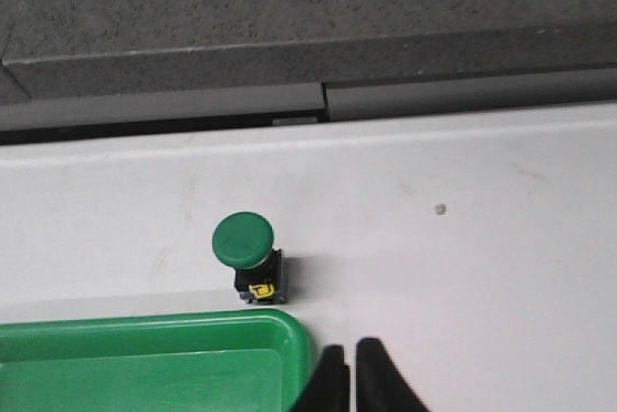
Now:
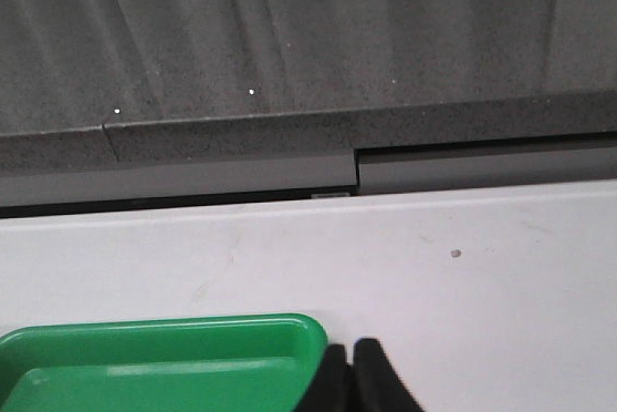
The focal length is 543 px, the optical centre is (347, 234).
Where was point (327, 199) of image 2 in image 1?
[292, 128]
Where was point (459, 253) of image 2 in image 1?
[444, 208]
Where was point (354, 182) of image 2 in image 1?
[321, 106]
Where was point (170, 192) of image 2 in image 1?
[103, 120]
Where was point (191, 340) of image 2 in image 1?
[157, 340]
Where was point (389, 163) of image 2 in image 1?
[362, 88]
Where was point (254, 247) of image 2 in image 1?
[212, 200]
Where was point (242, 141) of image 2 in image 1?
[182, 76]
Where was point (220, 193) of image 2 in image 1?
[163, 120]
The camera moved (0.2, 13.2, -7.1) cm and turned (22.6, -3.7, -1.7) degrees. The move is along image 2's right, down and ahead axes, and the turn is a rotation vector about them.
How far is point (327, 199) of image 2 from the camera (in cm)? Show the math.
Same point in image 1: (292, 128)
Lens distortion: small
Corrected for the turn = (292, 128) rotated by (-22.6, 3.7, 1.7) degrees = (328, 344)
Disparity in y = 344 - 199 = 145 px
Pixels from centre = 344 - 234 = 110 px
Depth = (focal length * move down - pixels from centre * move ahead) / disparity = (543 * 13.2 - 110 * (-7.1)) / 145 = (7167.6 - (-781)) / 145 = 7948.6 / 145 = 54.8 cm
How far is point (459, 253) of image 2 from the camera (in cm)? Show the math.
Same point in image 1: (444, 208)
Lens distortion: small
Corrected for the turn = (444, 208) rotated by (-22.6, 3.7, 1.7) degrees = (486, 435)
Disparity in y = 435 - 253 = 182 px
Pixels from centre = 435 - 234 = 201 px
Depth = (focal length * move down - pixels from centre * move ahead) / disparity = (543 * 13.2 - 201 * (-7.1)) / 182 = (7167.6 - (-1427.1)) / 182 = 8594.7 / 182 = 47.2 cm
